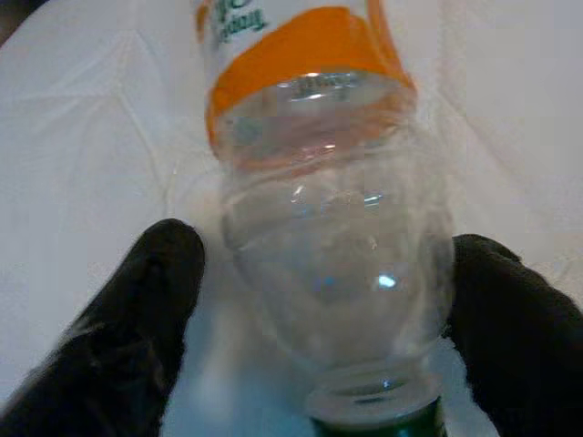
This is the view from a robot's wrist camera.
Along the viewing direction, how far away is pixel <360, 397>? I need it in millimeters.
Somewhere near 75 mm.
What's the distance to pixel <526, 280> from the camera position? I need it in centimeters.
Its depth is about 7.1 cm.
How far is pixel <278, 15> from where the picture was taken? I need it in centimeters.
8.2 cm.
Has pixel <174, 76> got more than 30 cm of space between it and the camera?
no
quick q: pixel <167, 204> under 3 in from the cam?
no
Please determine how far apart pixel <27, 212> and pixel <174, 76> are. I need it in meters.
Just about 0.062 m.
